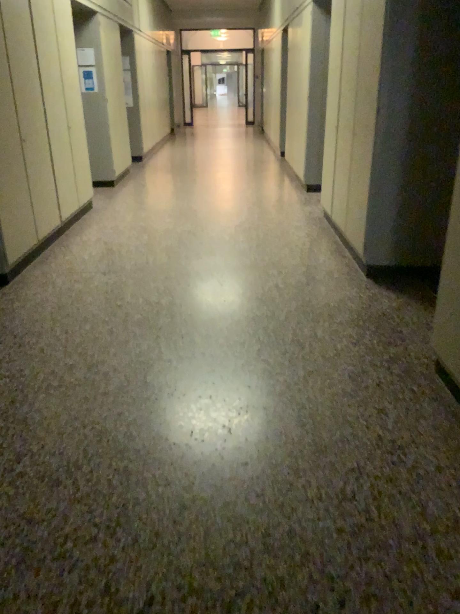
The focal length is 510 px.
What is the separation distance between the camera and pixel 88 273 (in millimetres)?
3984

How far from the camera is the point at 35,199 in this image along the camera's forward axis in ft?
13.8

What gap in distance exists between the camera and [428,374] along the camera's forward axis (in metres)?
2.57

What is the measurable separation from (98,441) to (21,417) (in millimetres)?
426

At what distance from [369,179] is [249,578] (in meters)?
2.76

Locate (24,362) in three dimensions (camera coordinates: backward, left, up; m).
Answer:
(-2.74, 1.10, -0.33)

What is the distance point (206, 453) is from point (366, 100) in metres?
2.70

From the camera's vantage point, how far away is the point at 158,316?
3232mm

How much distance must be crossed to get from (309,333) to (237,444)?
107 cm

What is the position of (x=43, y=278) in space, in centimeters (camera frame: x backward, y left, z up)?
(-390, 141, 17)

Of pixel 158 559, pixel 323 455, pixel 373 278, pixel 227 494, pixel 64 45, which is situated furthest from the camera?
pixel 64 45

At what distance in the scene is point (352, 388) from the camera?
246 cm

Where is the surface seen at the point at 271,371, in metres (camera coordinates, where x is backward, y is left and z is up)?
(-2.63, -0.21, -0.37)

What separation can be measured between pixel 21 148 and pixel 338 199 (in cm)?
260

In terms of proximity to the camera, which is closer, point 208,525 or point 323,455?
point 208,525

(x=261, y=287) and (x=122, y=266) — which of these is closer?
(x=261, y=287)

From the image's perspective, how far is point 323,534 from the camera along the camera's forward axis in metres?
1.67

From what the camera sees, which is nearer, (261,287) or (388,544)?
(388,544)

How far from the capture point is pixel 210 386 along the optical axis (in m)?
2.51

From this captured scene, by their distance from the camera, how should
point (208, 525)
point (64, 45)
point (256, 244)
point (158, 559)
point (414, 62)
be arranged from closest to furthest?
point (158, 559), point (208, 525), point (414, 62), point (256, 244), point (64, 45)

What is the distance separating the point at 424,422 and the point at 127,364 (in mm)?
1474

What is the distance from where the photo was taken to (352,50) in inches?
153

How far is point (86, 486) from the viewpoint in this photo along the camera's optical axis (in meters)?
1.89
